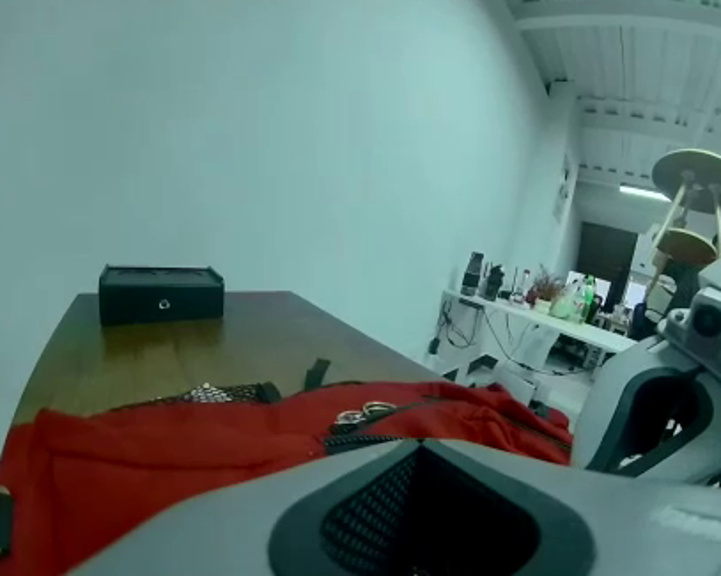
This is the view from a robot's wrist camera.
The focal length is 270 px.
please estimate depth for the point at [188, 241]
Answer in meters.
0.68
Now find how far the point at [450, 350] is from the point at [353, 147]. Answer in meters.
1.31
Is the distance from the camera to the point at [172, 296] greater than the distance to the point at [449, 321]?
Nope
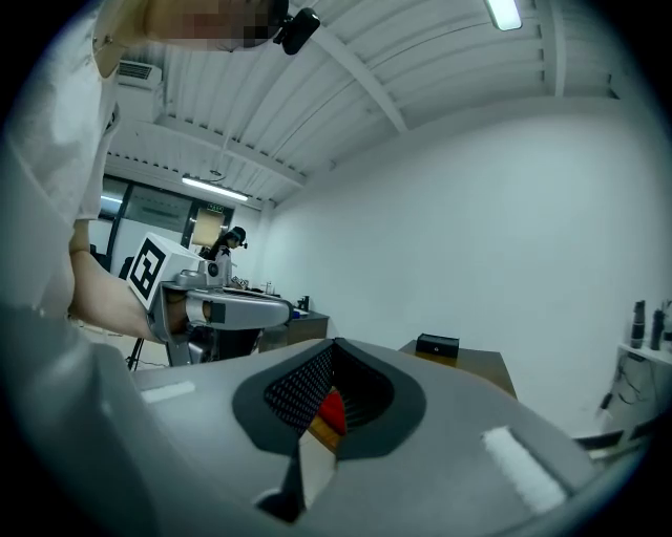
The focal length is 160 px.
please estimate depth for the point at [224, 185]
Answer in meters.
2.97
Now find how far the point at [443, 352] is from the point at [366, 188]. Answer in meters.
1.64
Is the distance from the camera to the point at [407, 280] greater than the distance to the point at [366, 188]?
Nope
